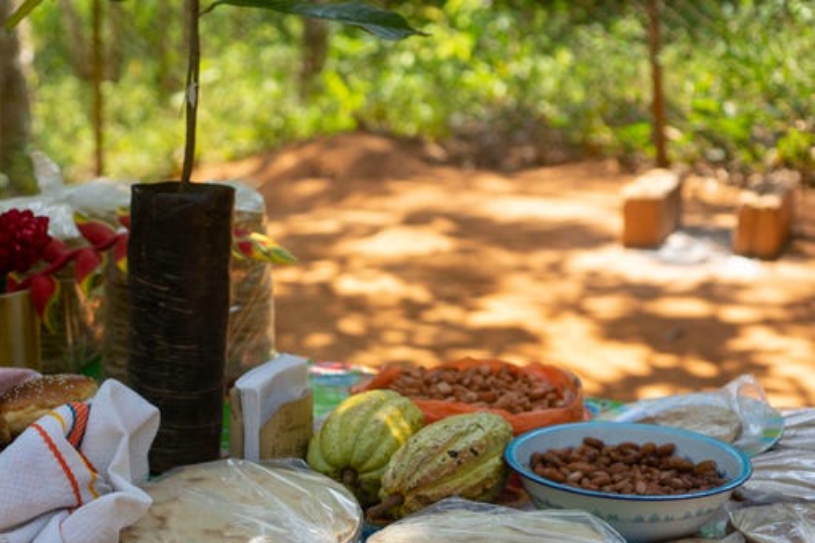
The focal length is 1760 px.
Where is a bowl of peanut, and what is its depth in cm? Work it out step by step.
Position in the image: (630, 476)
Edges: (505, 457), (743, 482)
Size in pixels = sqrt((743 - 505)^2 + (482 - 457)^2) = 239 px
Physical size: about 18.3 cm
Distance = focal length * physical size / size in pixels = 1760 * 18.3 / 239 = 134.8 cm
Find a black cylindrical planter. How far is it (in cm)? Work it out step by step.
Position in the image: (179, 314)
Edges: (176, 182), (179, 465)
Size in pixels = sqrt((179 - 176)^2 + (465 - 182)^2) = 283 px
Physical size: about 22.5 cm
Distance = focal length * physical size / size in pixels = 1760 * 22.5 / 283 = 139.9 cm
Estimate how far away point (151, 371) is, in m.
1.43
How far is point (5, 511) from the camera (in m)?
1.26
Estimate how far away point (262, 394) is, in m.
1.44
